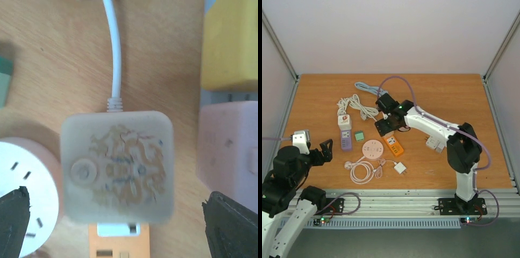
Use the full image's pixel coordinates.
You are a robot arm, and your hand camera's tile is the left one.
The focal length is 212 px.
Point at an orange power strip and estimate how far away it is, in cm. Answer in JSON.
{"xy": [118, 244], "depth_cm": 16.7}
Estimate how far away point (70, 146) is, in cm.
10.5
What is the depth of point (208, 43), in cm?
14.5
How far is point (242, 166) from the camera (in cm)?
10.4
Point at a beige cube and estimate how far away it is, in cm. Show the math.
Position in the image: (117, 167)
Opposite edges: (62, 167), (173, 167)
Size in the image = 173 - 62 = 111 px
Physical size: about 5.5 cm
Distance from the camera = focal length * physical size / size in the image = 212 * 5.5 / 111 = 10.5 cm
